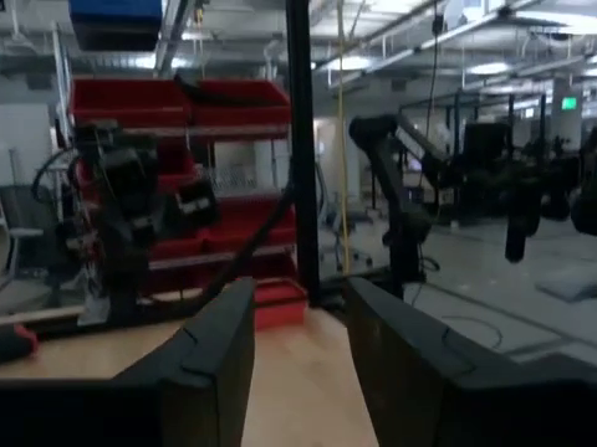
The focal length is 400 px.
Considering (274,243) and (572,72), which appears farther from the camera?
(572,72)

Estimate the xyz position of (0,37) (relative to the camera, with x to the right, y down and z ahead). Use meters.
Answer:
(-3.226, -2.020, 4.082)

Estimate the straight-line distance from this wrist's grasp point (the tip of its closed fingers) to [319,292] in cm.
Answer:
72.7

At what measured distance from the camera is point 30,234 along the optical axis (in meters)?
2.720

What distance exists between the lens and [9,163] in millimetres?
4194

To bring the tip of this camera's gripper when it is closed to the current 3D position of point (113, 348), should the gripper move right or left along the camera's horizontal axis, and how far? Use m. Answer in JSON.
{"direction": "left", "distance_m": 0.300}

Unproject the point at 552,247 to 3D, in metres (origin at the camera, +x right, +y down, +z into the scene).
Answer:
(2.691, 0.259, 4.480)

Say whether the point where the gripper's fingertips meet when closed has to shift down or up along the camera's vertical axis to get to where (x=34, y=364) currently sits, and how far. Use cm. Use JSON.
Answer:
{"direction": "down", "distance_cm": 19.4}

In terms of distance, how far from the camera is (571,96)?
17.418ft

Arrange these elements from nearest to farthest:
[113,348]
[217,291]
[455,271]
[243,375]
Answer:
[243,375] → [113,348] → [217,291] → [455,271]

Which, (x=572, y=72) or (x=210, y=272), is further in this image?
(x=572, y=72)

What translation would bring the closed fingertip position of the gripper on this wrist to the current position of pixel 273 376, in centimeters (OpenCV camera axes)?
(-3.5, 18.4, 42.1)

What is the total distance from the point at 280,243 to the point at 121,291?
1.569m

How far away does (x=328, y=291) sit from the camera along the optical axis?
840 mm

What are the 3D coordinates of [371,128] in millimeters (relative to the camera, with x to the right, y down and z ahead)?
(157, -208, 898)

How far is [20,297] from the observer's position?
10.319 feet

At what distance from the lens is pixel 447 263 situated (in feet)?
13.237

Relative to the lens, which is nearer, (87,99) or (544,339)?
(87,99)

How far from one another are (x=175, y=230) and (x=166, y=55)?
179.20 inches

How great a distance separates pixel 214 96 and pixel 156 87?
289 millimetres

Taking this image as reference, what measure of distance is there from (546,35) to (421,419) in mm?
6480

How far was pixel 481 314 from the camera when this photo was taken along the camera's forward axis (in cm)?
273.8

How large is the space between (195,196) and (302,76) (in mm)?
373

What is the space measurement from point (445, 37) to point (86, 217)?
5.578m

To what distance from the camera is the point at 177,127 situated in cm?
191.2

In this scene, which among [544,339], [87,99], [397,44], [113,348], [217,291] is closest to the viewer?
[113,348]

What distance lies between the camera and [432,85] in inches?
206.65
